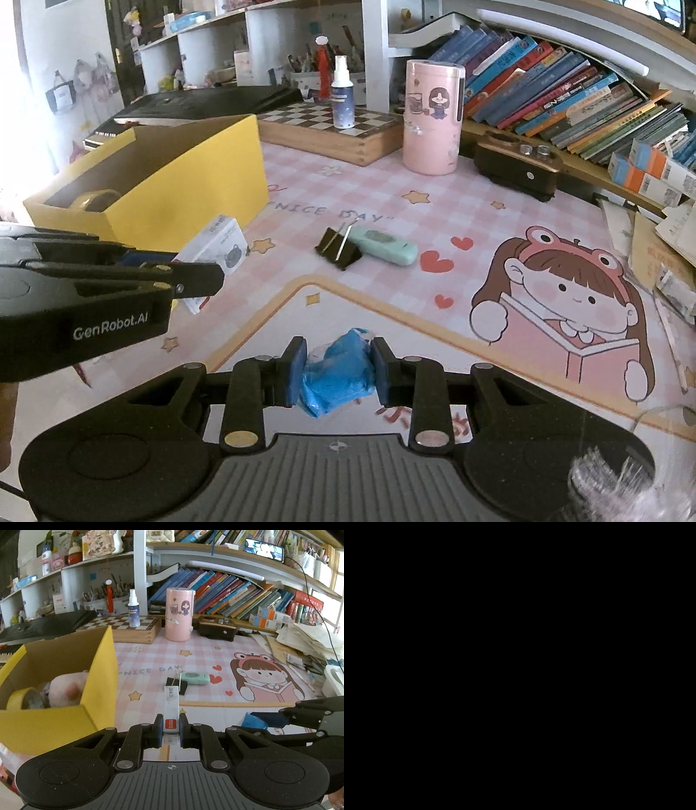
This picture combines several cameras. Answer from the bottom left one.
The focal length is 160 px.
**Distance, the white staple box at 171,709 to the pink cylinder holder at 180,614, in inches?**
14 in

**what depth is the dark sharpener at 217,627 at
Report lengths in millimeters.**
491 mm

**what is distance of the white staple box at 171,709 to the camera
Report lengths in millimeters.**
141 mm

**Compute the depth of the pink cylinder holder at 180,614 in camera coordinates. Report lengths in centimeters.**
44 cm

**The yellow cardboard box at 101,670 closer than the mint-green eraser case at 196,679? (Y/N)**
Y

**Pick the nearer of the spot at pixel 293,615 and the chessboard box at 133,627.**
the chessboard box at 133,627

